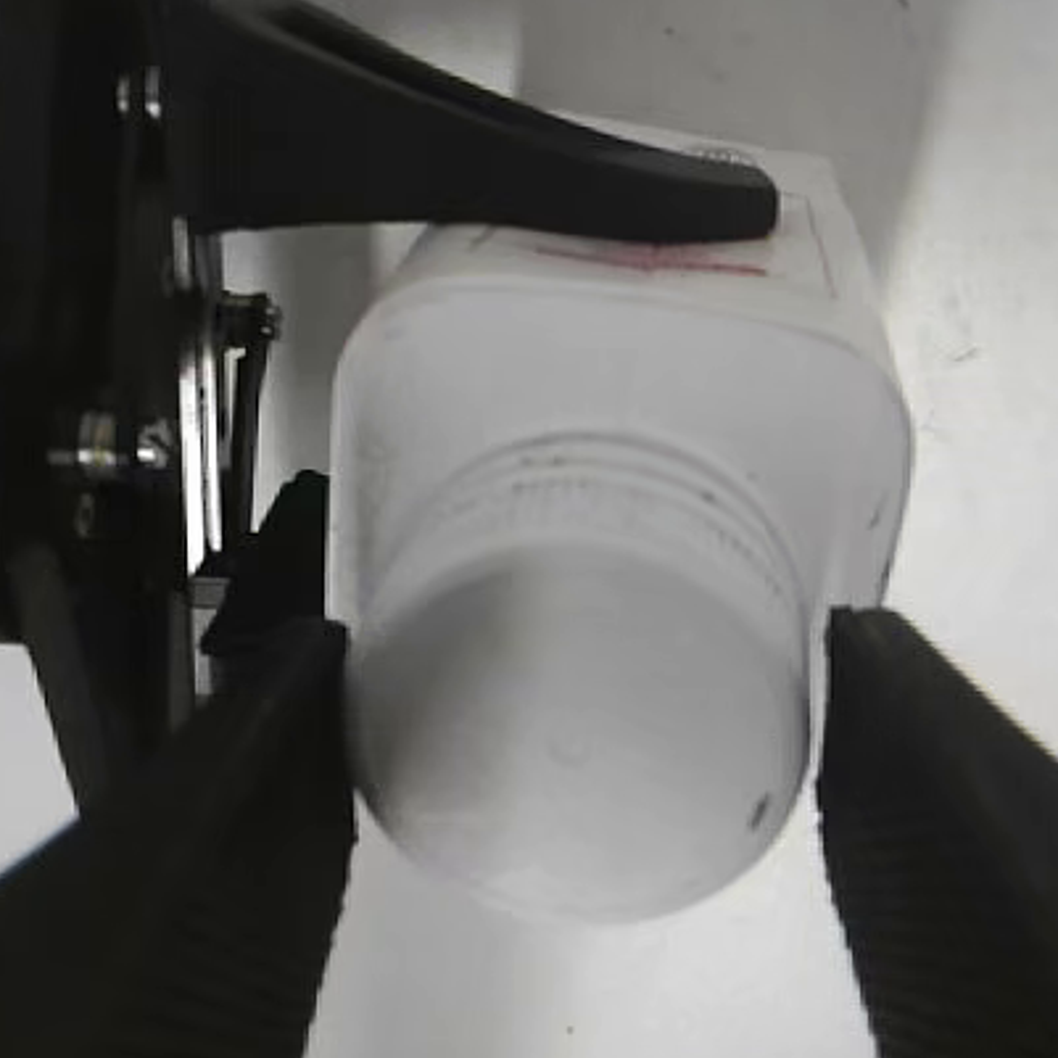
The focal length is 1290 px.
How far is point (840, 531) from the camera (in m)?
0.12
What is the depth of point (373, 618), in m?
0.11
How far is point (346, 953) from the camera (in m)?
0.30
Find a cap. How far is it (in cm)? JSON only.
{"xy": [576, 740], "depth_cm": 10.7}
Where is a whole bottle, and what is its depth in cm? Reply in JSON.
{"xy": [623, 492], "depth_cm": 10.9}
